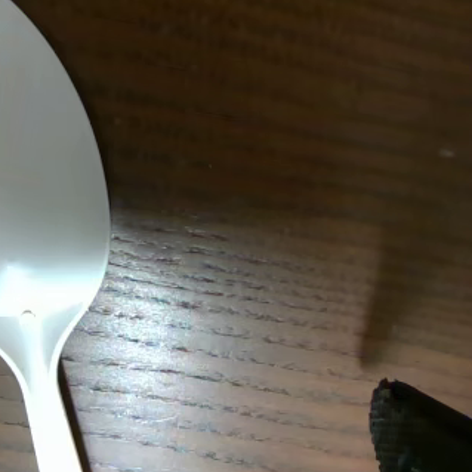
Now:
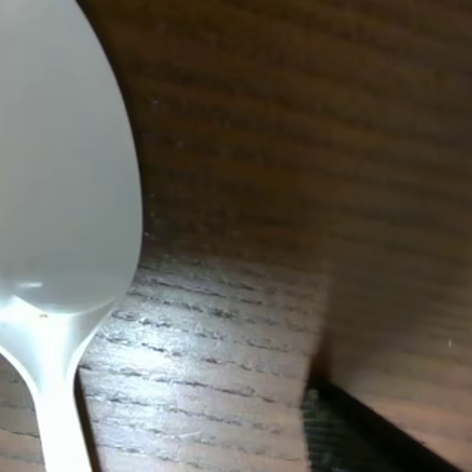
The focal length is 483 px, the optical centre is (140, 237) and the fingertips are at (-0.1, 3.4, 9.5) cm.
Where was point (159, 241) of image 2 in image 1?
[126, 241]
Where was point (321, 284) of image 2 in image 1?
[275, 275]
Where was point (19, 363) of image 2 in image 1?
[8, 356]
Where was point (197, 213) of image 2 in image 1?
[160, 216]
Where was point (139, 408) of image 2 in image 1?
[119, 396]
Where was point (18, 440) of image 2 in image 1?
[9, 430]
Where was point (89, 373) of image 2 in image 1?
[72, 364]
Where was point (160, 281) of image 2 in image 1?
[131, 278]
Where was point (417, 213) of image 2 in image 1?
[354, 209]
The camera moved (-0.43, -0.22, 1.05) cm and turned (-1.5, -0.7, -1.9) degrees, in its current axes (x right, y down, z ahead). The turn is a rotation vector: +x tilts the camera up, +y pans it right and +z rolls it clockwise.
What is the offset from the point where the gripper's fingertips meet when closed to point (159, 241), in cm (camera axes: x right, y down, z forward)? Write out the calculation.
Same point in image 1: (126, 241)
Lens distortion: small
Corrected for the turn = (126, 241) rotated by (1.5, 0.7, 1.9) degrees = (132, 228)
Parallax in x = 132 − 159 = -27 px
Pixels from centre = 132 − 140 = -8 px
Depth = (focal length × move right − pixels from centre × move ahead) / parallax = (483 × (-0.43) − (-8) × 1.05) / (-27) = (-207.69 − (-8.4)) / (-27) = -199.29 / (-27) = 7.4 cm
Right of the camera = (x − centre x) × depth / focal length = (159 − 140) × 7.4 / 483 = 0.3 cm
Down from the camera = (y − centre y) × depth / focal length = (241 − 237) × 7.4 / 483 = 0.1 cm
Offset = (right, down, depth) − fingertips = (0.3, 0.1, 7.4) − (-0.1, 3.4, 9.5) = (0.4, -3.3, -2.1) cm
Between the fingers? no
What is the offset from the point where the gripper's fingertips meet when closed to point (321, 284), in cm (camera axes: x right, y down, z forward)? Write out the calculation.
Same point in image 1: (275, 275)
Lens distortion: small
Corrected for the turn = (275, 275) rotated by (1.5, 0.7, 1.9) degrees = (280, 267)
Parallax in x = 280 − 321 = -41 px
Pixels from centre = 280 − 140 = 140 px
Depth = (focal length × move right − pixels from centre × move ahead) / parallax = (483 × (-0.43) − 140 × 1.05) / (-41) = (-207.69 − 147) / (-41) = -354.69 / (-41) = 8.7 cm
Right of the camera = (x − centre x) × depth / focal length = (321 − 140) × 8.7 / 483 = 3.3 cm
Down from the camera = (y − centre y) × depth / focal length = (284 − 237) × 8.7 / 483 = 0.8 cm
Offset = (right, down, depth) − fingertips = (3.3, 0.8, 8.7) − (-0.1, 3.4, 9.5) = (3.4, -2.6, -0.8) cm
Between the fingers? no
